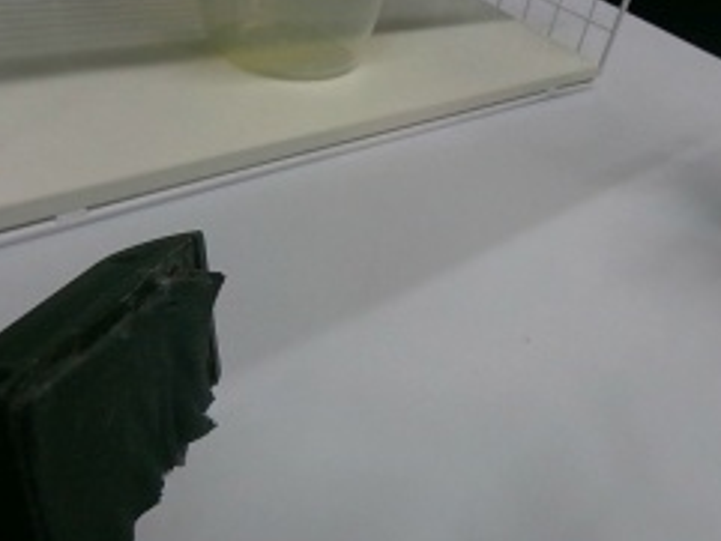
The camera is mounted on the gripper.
| distance from camera to the spot at (x=548, y=70) (cm) | 39.4 |
| the spot at (x=540, y=354) depth (cm) | 22.4 |
| the spot at (x=498, y=294) z distance from camera (cm) | 24.6 |
